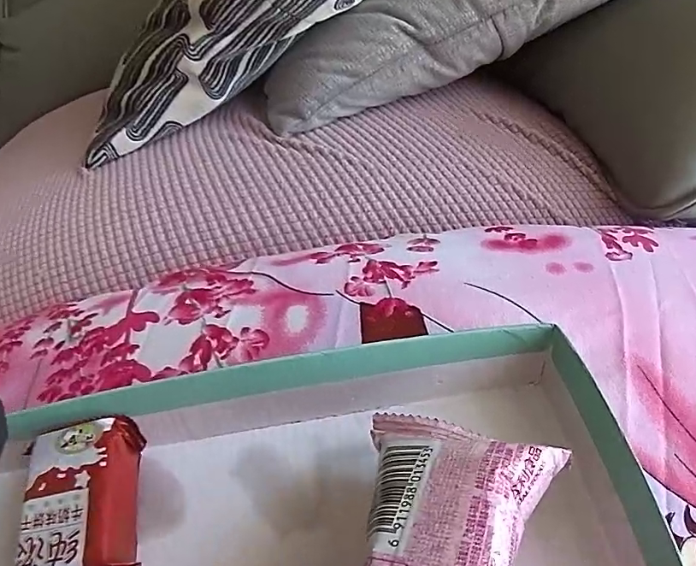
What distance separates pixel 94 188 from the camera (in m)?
0.372

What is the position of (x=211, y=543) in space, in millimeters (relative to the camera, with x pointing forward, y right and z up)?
(156, -47, -85)

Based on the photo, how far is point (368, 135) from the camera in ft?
1.228

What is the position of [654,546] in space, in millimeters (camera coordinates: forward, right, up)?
(121, 91, -72)

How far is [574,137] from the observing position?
1.253 feet

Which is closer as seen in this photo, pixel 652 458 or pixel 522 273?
pixel 652 458

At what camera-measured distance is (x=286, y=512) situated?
163mm

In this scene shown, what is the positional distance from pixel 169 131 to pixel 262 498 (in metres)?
0.328

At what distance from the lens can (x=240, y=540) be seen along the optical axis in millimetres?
156

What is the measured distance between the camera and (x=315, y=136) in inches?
14.89

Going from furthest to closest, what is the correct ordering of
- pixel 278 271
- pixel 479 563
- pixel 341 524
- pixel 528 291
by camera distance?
pixel 278 271 → pixel 528 291 → pixel 341 524 → pixel 479 563

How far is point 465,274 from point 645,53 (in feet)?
0.850

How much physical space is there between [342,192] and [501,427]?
195 millimetres

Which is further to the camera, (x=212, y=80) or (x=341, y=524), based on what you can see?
(x=212, y=80)

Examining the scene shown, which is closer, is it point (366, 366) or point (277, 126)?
point (366, 366)

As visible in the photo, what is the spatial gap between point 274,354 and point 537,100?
1.131 ft

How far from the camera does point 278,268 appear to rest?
26.9 cm

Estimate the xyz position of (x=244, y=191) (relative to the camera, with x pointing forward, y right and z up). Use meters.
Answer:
(0.339, -0.067, 0.062)

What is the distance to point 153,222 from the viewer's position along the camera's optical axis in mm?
331

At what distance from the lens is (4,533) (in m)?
0.163

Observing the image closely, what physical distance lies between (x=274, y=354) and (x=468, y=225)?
157mm

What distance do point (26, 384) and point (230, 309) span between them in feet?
0.365

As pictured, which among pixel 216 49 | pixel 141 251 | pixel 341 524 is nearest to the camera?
pixel 341 524
